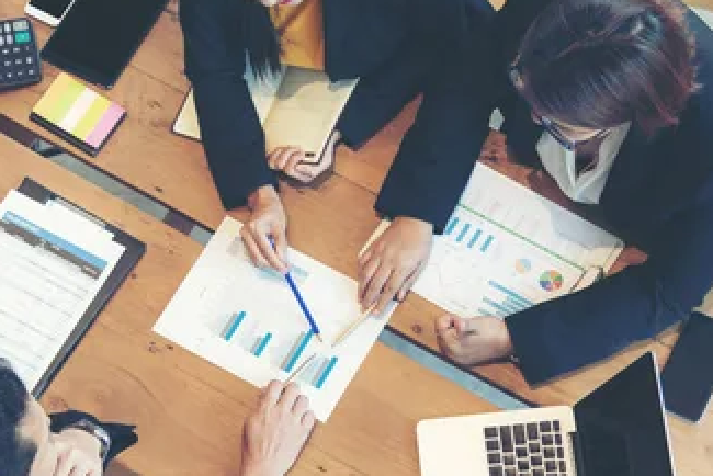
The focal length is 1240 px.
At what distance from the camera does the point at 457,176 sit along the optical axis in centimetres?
207

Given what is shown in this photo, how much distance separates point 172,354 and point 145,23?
629 millimetres

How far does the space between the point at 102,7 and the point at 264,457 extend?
2.92 feet

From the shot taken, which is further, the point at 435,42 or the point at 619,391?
the point at 435,42

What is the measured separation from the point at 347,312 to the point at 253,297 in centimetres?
16

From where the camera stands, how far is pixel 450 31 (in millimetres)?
2186

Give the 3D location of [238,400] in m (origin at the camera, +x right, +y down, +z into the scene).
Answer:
(-0.19, 0.26, 1.97)

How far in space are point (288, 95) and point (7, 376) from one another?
800mm

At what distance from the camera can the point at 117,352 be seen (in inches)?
78.8

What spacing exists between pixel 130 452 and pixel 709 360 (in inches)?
36.1

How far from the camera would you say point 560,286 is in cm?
204

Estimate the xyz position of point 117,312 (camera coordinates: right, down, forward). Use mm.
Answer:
(-389, 121, 2025)

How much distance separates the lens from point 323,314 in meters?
2.02

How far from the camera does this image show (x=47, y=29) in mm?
2240

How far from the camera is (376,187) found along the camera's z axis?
212cm

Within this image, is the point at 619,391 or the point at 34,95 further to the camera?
the point at 34,95

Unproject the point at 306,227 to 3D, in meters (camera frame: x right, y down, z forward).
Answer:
(-0.08, -0.02, 2.09)

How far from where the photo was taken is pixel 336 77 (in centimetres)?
217

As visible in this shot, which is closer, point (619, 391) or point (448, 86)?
point (619, 391)

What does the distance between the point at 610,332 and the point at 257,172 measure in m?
0.63

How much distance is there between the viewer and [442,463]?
1.91m
